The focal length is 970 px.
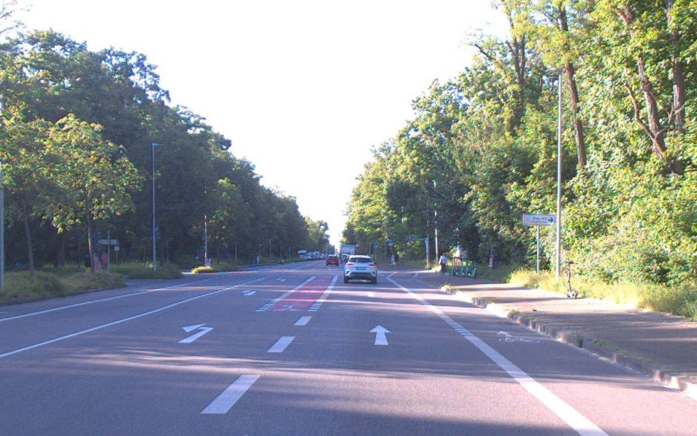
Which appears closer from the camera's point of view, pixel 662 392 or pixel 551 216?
pixel 662 392

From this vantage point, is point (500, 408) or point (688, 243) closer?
point (500, 408)

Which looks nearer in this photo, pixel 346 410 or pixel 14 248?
pixel 346 410

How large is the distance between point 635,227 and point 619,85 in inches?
384

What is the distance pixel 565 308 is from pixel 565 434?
1839 centimetres

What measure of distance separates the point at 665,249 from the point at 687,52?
19.2ft

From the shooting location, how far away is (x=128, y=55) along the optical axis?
266 ft

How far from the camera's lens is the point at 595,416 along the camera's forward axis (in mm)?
9514

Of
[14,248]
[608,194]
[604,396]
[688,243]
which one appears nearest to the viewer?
[604,396]

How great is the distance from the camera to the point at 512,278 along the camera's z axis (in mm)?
47257

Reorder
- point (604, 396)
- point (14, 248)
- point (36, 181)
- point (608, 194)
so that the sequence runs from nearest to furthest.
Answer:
point (604, 396)
point (608, 194)
point (36, 181)
point (14, 248)

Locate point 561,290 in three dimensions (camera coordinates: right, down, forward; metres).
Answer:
(7.84, 2.55, 35.47)

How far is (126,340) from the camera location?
17.4 metres

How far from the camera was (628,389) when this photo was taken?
37.9 feet

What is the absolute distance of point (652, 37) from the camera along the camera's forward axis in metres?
30.8

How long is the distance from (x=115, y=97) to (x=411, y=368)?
62.4 meters

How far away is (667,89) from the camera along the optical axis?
111 ft

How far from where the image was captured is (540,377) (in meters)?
12.6

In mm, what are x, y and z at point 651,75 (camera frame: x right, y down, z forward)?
(9841, -4411, 31381)

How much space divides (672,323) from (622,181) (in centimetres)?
1556

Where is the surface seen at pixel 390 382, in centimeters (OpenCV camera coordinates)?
(52, 193, 1190)

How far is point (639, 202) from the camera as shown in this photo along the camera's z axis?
99.8 ft

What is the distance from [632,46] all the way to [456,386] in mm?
23124
